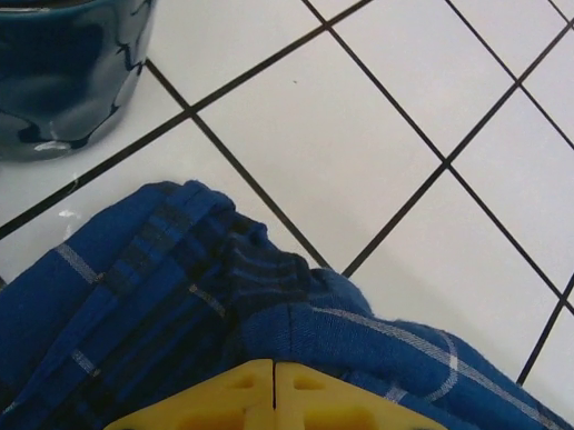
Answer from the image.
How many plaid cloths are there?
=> Just one
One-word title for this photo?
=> Laundry
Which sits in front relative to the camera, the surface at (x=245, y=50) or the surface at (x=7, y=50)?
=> In this photo, of the surface at (x=245, y=50) and the surface at (x=7, y=50), the one closer to the camera is the surface at (x=7, y=50).
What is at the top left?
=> It is a shiny dark blue ceramic container, like a mug or pot.
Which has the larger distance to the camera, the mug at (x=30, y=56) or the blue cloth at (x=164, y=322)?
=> Between the mug at (x=30, y=56) and the blue cloth at (x=164, y=322), the one lying at greater depth is the blue cloth.
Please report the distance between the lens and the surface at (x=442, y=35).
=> The surface at (x=442, y=35) is at a depth of 281 mm.
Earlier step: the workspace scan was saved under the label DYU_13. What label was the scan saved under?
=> DYU_13
